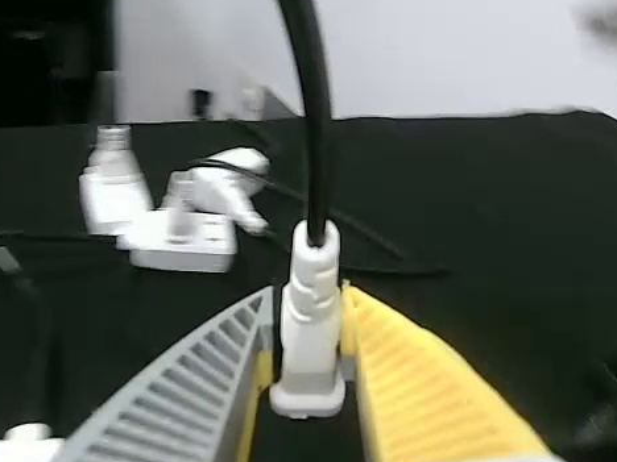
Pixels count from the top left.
How much distance separates the camera from the white two-prong plug at (313, 328)?
[A] 0.116 m
[B] 0.198 m
A
I want the one farther from the camera, the surface at (400, 273) or the surface at (339, 158).
[A] the surface at (400, 273)
[B] the surface at (339, 158)
B
Next: the surface at (144, 258) or the surface at (348, 183), which is closer to the camera?
[A] the surface at (144, 258)
[B] the surface at (348, 183)
A
Could you estimate how far the surface at (525, 137) is from the camera?
[A] 0.386 m
[B] 0.251 m
[C] 0.911 m
[D] 0.593 m
D
Distance, the white two-prong plug at (313, 328) to the surface at (339, 158)?
[A] 0.376 m
[B] 0.143 m
[C] 0.610 m
[D] 0.232 m
A
Find the distance between the surface at (410, 177) and the camera.
[A] 0.225 m
[B] 0.050 m
[C] 0.106 m
[D] 0.479 m
D
